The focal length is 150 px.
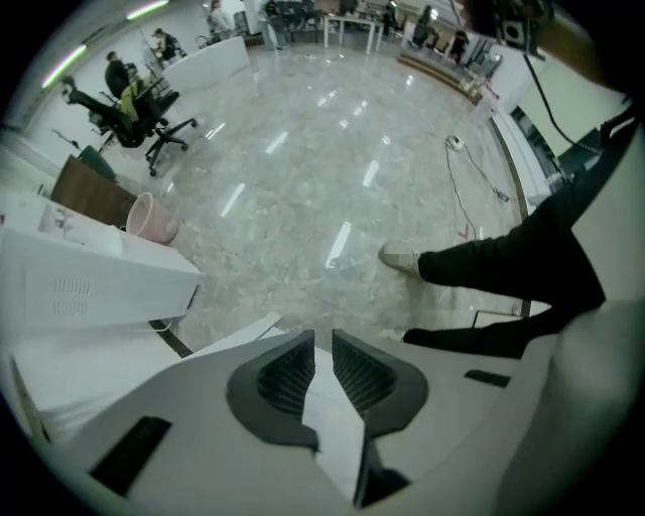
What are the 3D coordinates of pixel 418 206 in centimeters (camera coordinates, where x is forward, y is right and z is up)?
(82.0, 59.8, 30.5)

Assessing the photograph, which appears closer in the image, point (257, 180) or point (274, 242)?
point (274, 242)

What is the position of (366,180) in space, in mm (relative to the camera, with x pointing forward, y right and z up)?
(843, 269, 451)

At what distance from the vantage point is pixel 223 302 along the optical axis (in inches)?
27.27

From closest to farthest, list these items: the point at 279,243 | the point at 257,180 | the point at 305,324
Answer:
the point at 305,324, the point at 279,243, the point at 257,180

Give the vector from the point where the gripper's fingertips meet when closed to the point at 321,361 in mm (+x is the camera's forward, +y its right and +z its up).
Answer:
(315, -7, -282)

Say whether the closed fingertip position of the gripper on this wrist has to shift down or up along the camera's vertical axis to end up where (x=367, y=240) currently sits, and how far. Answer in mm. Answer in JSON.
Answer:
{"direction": "up", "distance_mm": 133}

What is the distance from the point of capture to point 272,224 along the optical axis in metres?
0.780

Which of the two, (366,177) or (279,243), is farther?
(366,177)

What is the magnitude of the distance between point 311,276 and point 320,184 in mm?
524

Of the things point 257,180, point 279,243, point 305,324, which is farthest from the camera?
point 257,180

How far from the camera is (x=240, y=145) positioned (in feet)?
2.966

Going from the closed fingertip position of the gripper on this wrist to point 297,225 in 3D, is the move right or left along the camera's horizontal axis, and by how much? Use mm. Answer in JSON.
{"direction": "left", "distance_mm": 133}

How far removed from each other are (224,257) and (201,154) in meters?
0.942

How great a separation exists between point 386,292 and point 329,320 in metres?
0.316

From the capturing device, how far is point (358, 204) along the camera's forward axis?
2.658 feet

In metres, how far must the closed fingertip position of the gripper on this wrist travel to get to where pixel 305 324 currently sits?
0.641

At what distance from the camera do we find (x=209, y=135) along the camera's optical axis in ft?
3.079

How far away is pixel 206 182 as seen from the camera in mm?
837

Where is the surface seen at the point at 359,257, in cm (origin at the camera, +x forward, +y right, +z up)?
(74.9, 18.9, -1.0)

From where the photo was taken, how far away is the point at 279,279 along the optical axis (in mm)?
723

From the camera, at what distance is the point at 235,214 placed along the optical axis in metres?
0.794

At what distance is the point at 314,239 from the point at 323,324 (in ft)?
1.372

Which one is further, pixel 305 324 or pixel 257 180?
pixel 257 180

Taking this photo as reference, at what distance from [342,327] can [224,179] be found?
3.718 feet

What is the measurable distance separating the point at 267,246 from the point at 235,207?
0.336 meters

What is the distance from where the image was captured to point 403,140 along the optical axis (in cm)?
93.9
